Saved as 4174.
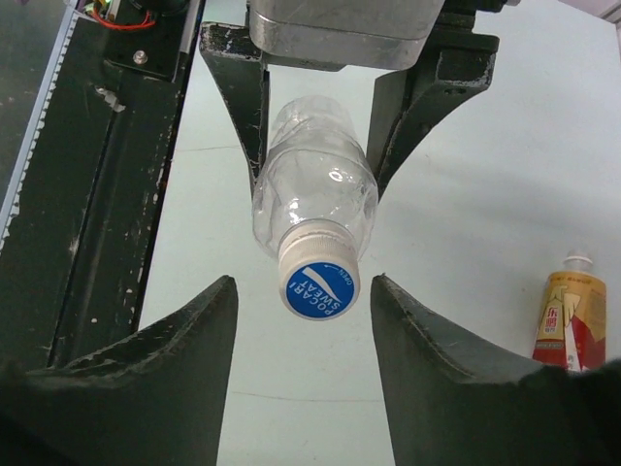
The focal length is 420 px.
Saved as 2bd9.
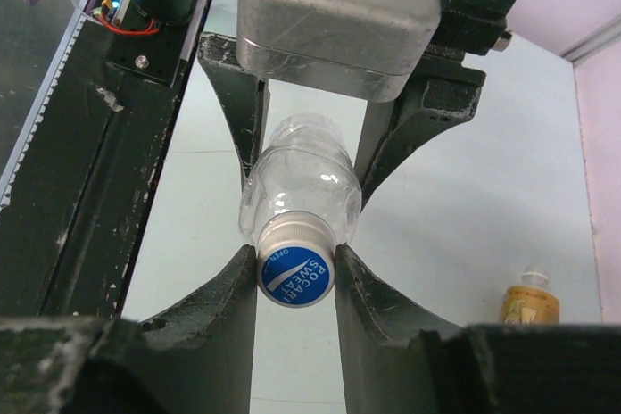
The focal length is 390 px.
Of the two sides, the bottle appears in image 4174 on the right.
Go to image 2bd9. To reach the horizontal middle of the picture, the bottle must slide left.
